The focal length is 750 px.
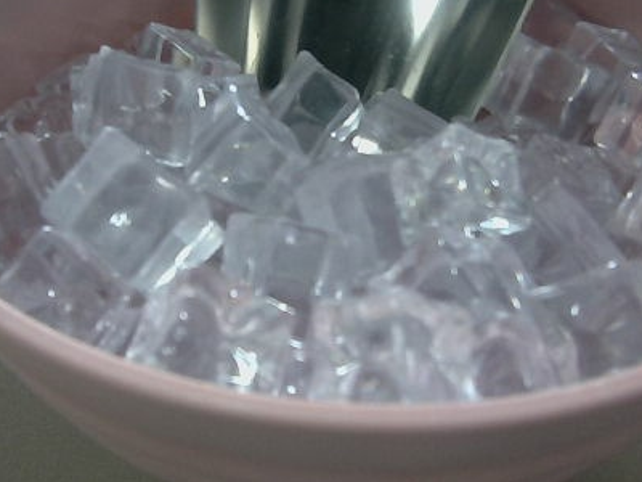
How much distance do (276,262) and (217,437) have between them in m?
0.047

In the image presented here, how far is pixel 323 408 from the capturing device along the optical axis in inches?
4.12

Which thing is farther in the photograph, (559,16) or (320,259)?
(559,16)

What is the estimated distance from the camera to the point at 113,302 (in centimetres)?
15.2

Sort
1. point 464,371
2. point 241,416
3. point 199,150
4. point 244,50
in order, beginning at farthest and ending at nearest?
point 244,50 > point 199,150 > point 464,371 > point 241,416

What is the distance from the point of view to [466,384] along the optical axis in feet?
0.454

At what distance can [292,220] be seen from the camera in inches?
6.29

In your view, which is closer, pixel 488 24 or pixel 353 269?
pixel 353 269

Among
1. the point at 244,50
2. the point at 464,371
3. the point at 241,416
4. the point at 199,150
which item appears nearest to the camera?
the point at 241,416

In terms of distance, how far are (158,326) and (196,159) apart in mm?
45

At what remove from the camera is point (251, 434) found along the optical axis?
109 mm

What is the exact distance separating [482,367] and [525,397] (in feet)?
0.109

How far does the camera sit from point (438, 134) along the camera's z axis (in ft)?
0.592

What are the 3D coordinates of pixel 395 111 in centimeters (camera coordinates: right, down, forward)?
(1.9, -3.3, 18.7)

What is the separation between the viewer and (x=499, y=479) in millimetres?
124

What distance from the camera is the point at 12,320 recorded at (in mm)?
113

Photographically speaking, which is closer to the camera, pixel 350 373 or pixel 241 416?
pixel 241 416

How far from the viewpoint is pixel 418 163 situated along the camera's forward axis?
17.0 centimetres

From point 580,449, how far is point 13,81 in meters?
0.159

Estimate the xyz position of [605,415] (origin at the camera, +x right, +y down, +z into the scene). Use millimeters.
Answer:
(42, 25, 112)

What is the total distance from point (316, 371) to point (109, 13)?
0.130 meters

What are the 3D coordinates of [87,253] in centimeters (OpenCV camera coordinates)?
(-4.9, 0.2, 15.5)

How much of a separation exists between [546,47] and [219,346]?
0.384 feet
